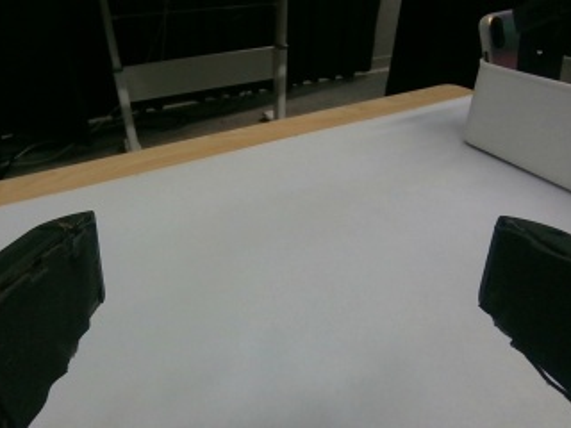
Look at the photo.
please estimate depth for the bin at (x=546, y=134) 0.395 m.
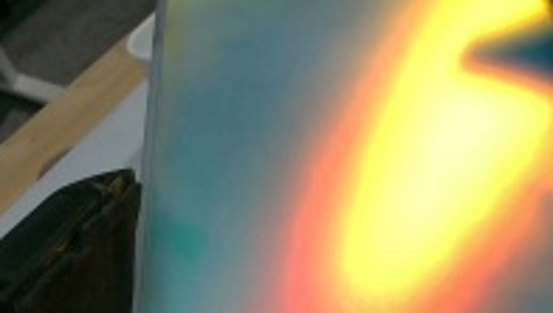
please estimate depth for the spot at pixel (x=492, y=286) 0.087 m.
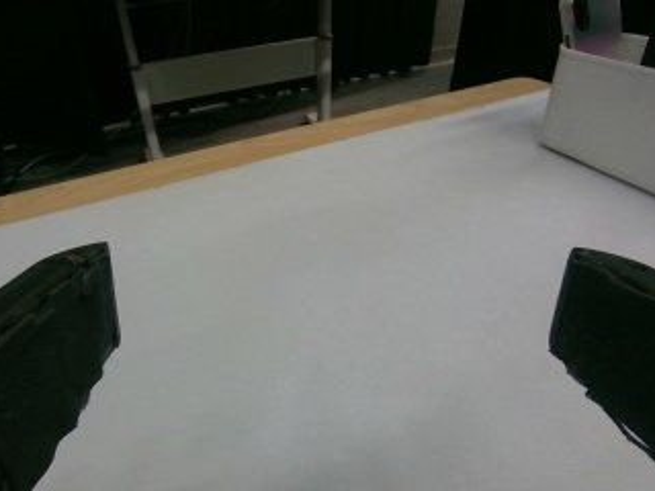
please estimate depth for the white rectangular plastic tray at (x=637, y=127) 0.382 m.
